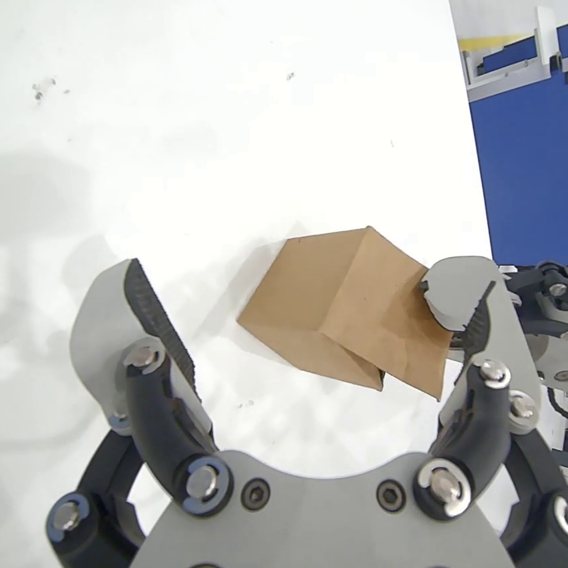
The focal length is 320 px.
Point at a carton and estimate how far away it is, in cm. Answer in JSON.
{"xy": [335, 305], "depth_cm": 17.2}
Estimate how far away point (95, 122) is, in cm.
16.1
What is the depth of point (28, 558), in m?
0.139
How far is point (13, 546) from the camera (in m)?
0.135
